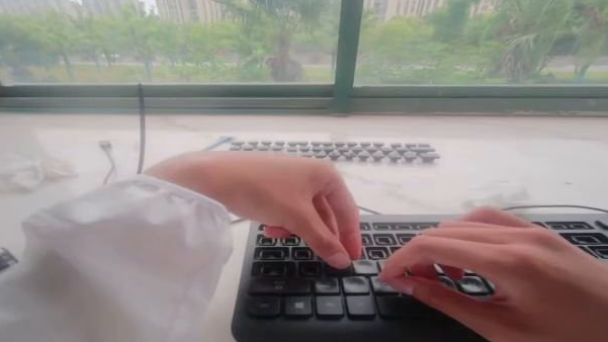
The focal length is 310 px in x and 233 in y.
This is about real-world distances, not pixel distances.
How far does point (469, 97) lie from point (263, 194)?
739 millimetres

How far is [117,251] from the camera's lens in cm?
11.6

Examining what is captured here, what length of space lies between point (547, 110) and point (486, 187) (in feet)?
1.877

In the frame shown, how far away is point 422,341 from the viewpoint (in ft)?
0.546

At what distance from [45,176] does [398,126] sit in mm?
613

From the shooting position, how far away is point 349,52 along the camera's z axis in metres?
0.673

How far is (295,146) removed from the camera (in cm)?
51.7

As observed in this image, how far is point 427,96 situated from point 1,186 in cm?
78.8

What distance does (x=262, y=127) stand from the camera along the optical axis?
0.685 m

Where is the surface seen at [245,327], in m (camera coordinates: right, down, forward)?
(-0.034, 0.121, 0.166)

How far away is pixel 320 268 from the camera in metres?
0.215

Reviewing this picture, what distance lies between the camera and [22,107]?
0.868 metres

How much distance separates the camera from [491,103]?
764 mm

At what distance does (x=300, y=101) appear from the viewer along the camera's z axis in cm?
76.9

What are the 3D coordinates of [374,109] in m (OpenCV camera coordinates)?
(0.158, -0.180, 0.766)

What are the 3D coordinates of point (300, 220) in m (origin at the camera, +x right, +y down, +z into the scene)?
(-0.003, 0.041, 0.190)
